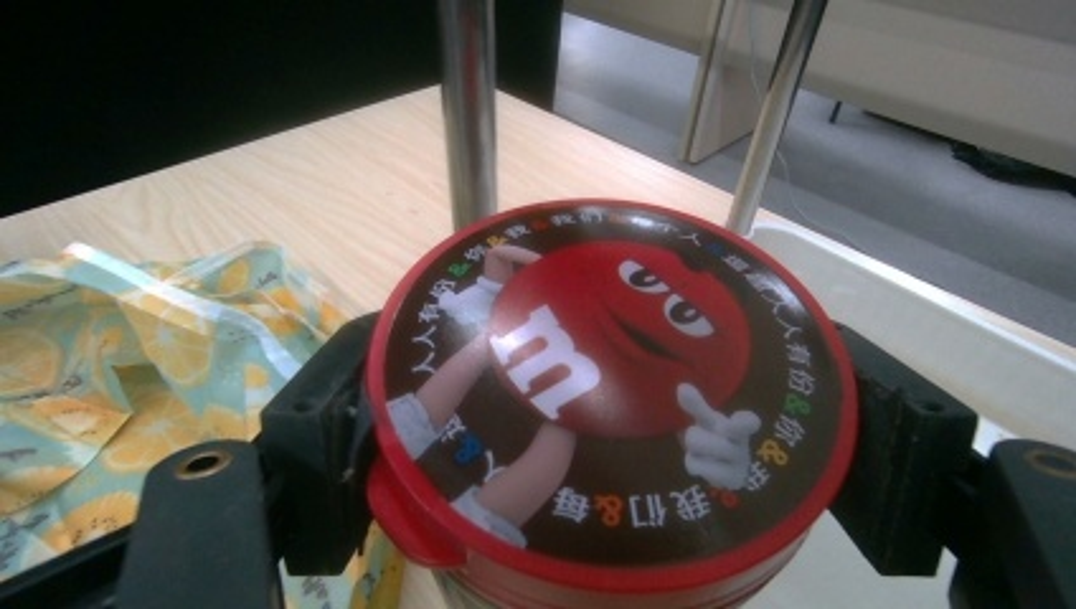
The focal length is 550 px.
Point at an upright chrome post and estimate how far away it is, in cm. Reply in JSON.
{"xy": [468, 107], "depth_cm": 12.2}
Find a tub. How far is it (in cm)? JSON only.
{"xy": [610, 392], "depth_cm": 7.3}
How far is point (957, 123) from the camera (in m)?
1.177
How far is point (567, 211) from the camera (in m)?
0.097
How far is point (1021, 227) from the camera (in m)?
1.563
